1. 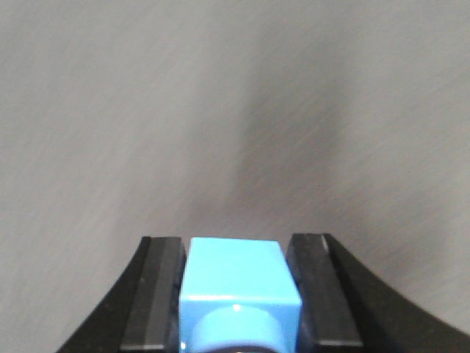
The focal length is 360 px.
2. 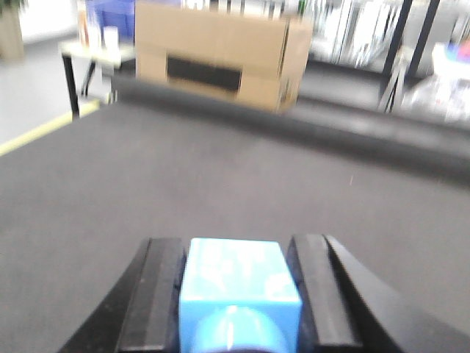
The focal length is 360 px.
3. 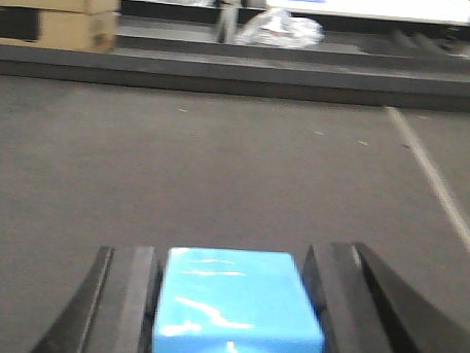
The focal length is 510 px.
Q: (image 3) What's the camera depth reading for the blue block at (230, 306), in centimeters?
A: 9.3
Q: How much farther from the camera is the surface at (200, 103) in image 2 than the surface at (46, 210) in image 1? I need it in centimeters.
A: 91.3
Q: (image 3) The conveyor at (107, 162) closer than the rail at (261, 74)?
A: yes
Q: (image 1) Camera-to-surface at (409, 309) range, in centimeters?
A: 7.5
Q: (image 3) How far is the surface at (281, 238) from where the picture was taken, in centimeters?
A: 78.1
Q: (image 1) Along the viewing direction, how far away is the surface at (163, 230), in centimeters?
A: 19.6
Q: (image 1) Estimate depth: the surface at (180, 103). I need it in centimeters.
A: 20.5
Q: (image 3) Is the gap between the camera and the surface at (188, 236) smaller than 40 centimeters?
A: no
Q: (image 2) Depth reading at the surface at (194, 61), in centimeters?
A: 108.7
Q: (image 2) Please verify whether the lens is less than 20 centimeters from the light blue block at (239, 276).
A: yes
